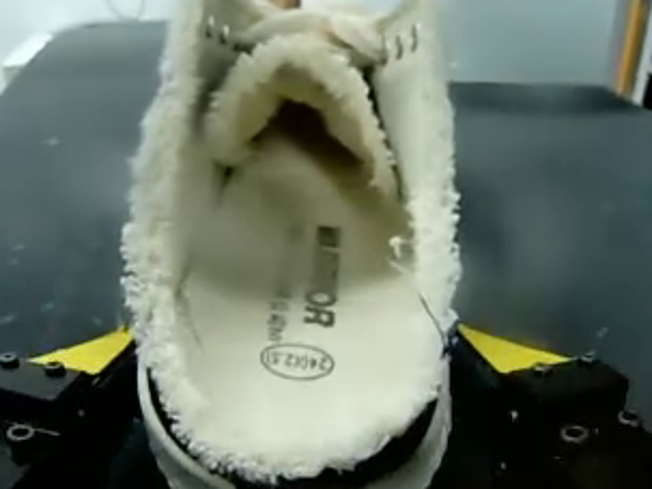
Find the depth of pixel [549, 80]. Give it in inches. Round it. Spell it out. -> eighteen inches
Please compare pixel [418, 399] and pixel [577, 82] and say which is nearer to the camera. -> pixel [418, 399]
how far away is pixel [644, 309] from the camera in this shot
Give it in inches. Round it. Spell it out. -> six inches
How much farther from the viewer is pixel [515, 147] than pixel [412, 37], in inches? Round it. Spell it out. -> six inches
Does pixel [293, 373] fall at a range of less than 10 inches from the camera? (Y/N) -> Y
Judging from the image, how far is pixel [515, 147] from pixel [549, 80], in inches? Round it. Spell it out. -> nine inches
